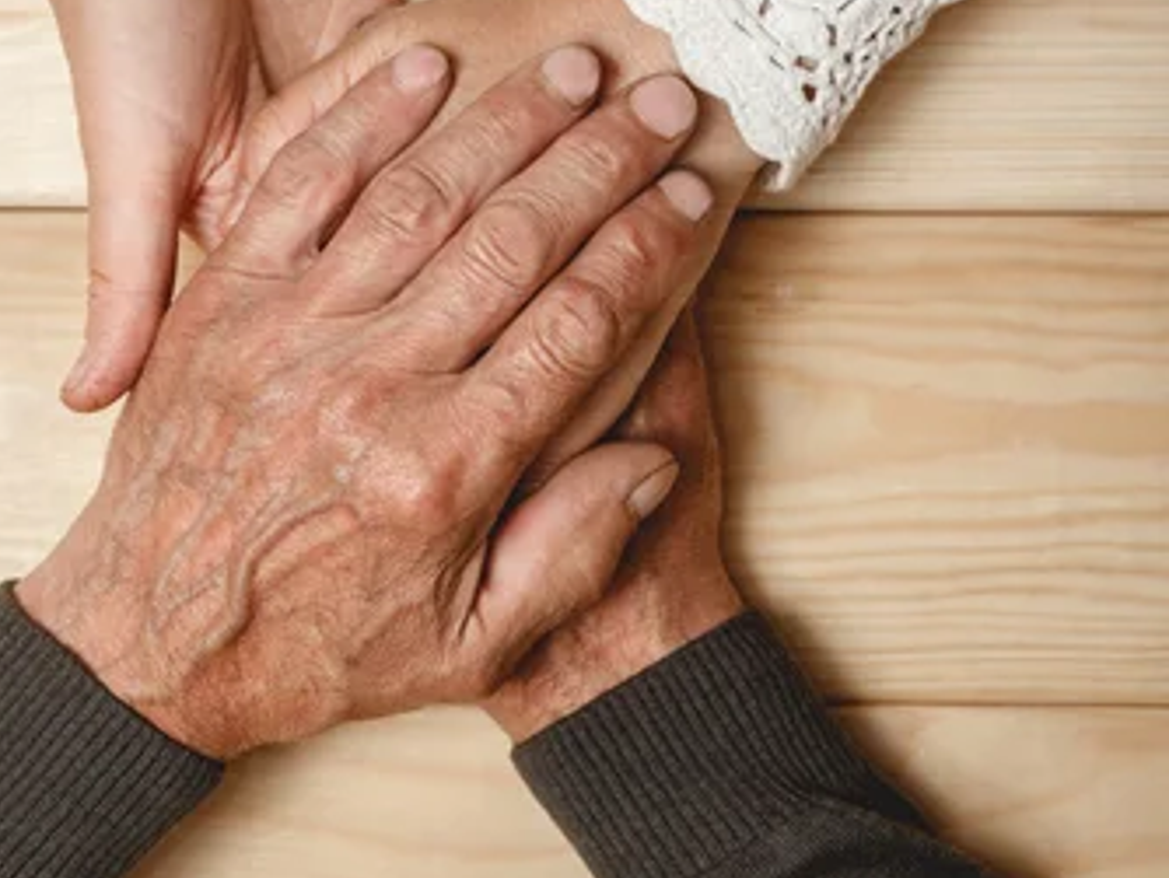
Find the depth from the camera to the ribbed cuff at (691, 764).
72.6 cm
